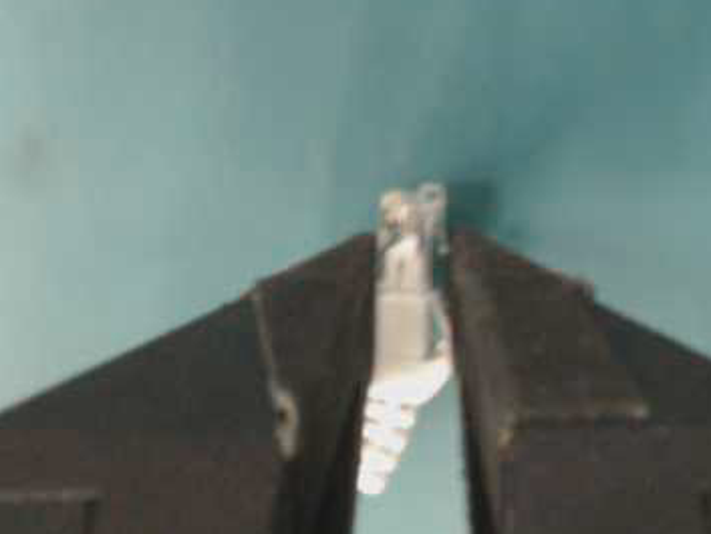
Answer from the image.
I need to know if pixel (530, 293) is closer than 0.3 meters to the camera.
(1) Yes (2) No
1
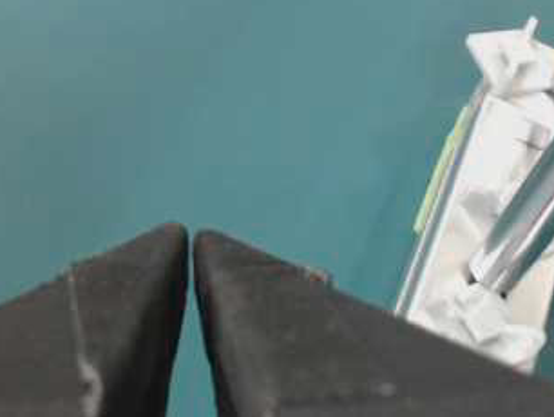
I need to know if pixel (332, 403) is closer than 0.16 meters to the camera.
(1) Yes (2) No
1
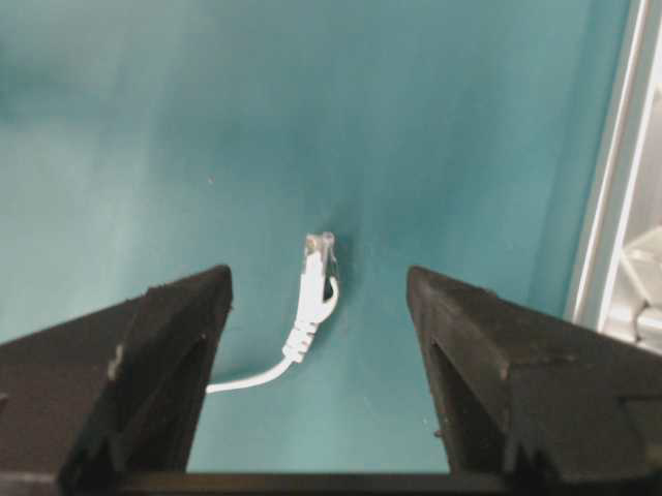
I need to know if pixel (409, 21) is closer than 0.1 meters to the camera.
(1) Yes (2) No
2
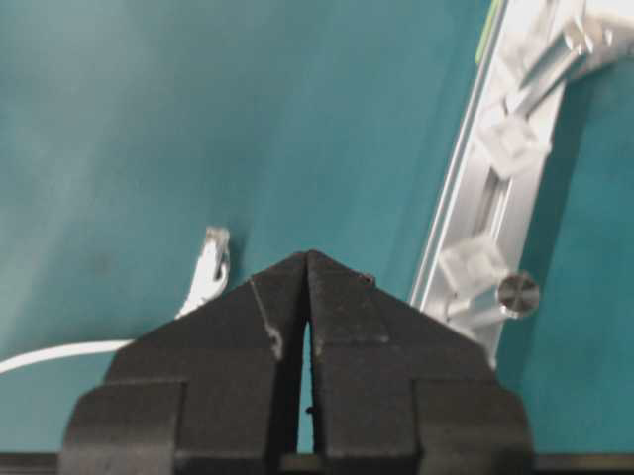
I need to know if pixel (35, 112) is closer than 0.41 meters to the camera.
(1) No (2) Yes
2
